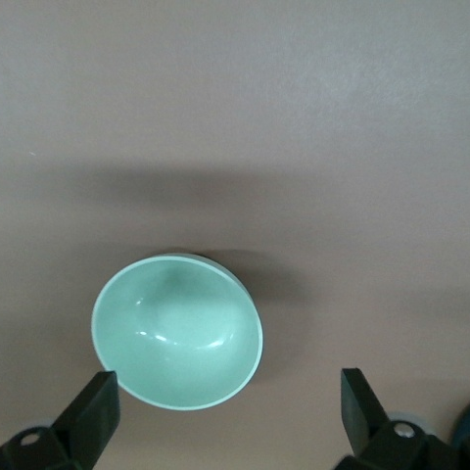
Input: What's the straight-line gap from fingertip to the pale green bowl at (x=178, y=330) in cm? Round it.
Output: 19 cm in a straight line.
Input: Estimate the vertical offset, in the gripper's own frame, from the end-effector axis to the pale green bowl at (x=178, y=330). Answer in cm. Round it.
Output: Shift 5 cm down.
